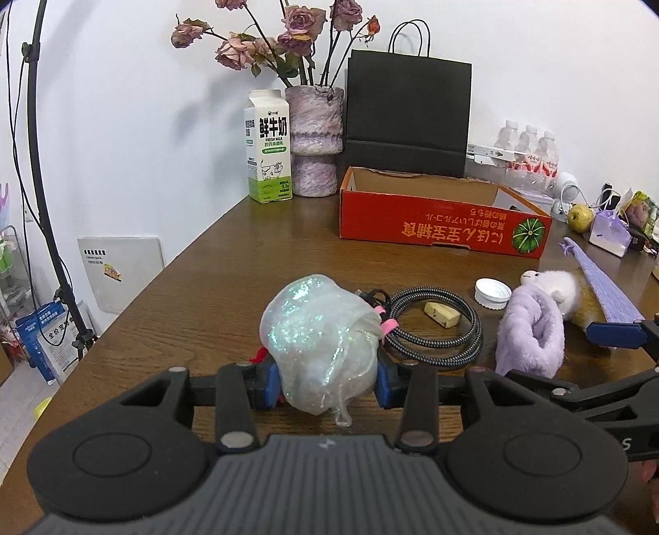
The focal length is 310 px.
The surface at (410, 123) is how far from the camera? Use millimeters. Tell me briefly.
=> Looks like 546 mm.
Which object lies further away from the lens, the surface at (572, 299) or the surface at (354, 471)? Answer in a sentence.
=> It would be the surface at (572, 299).
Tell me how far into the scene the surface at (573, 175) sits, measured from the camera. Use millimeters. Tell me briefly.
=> Close to 593 mm.
